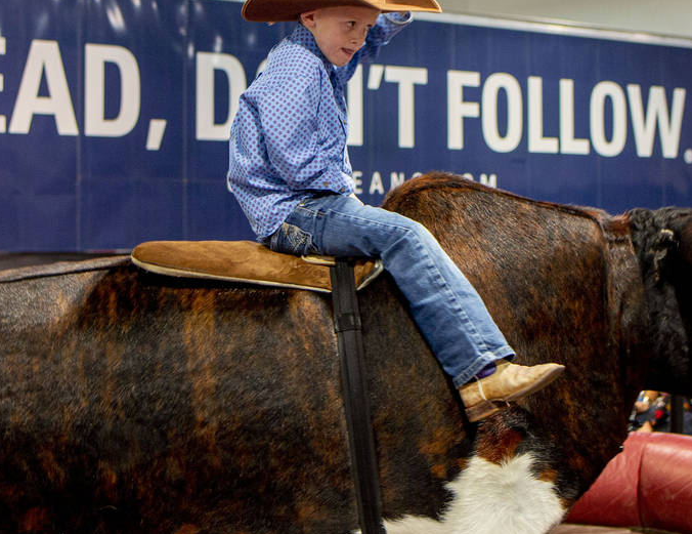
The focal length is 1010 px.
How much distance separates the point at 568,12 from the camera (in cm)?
1564

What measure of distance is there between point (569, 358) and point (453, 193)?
1.61 feet

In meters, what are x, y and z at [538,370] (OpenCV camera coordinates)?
(0.40, 0.21, 2.10)

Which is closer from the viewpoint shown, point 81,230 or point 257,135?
point 257,135

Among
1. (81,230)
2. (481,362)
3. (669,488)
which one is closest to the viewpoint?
(481,362)

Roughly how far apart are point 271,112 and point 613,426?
3.64ft

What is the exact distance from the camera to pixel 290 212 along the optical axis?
238cm

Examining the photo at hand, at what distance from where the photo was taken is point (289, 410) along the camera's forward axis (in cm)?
222

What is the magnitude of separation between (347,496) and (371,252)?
1.79 ft

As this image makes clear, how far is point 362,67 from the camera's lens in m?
7.74

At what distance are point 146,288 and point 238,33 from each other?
5.32 m

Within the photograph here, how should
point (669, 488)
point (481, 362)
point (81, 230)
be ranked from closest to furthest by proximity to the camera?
point (481, 362)
point (669, 488)
point (81, 230)

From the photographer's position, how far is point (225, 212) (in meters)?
7.32

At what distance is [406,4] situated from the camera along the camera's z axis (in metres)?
2.58

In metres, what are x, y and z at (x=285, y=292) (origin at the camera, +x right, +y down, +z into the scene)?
(-0.14, 0.06, 2.31)

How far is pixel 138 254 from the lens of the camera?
7.43 ft

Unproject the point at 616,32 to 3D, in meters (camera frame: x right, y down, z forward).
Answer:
(2.41, -2.09, 9.11)

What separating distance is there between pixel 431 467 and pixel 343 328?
37cm

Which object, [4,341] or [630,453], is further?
[630,453]

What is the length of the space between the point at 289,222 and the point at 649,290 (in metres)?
0.90

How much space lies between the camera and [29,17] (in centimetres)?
661

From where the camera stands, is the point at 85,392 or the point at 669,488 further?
the point at 669,488

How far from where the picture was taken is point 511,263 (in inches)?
95.4
